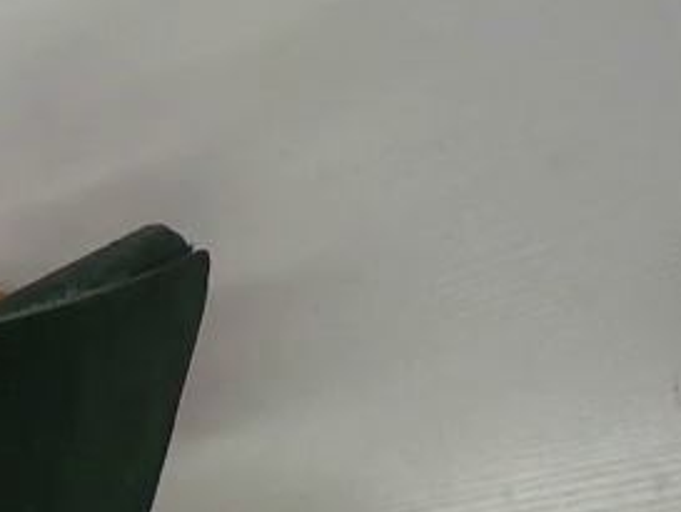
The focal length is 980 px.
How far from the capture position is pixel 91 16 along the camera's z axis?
2.389ft

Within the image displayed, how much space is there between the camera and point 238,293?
58.6cm

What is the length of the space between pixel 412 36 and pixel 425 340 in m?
0.19

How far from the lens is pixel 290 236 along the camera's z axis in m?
0.58

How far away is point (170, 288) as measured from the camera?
143mm

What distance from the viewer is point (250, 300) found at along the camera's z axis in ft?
1.91

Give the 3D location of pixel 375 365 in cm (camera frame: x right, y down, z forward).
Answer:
(2.0, 5.7, 53.0)

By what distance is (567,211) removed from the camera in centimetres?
50.7

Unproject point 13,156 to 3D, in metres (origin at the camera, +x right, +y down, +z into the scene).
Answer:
(-0.222, -0.071, 0.711)

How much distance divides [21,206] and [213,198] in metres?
0.15

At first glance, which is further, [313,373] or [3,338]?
[313,373]

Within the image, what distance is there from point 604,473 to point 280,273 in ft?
0.71

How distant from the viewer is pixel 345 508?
51.2 cm

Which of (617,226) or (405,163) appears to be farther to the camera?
(405,163)

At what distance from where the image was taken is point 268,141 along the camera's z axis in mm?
615

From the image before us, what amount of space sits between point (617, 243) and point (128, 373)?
39.7 cm

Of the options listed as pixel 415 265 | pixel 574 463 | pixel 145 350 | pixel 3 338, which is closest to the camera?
pixel 3 338

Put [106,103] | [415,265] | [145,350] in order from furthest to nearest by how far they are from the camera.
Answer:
1. [106,103]
2. [415,265]
3. [145,350]

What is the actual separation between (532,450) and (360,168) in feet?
0.63

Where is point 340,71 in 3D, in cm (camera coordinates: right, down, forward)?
(0.0, -11.5, 60.8)

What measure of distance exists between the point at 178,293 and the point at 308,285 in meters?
0.42

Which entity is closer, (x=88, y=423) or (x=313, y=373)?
(x=88, y=423)

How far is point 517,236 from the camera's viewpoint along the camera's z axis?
1.692 feet
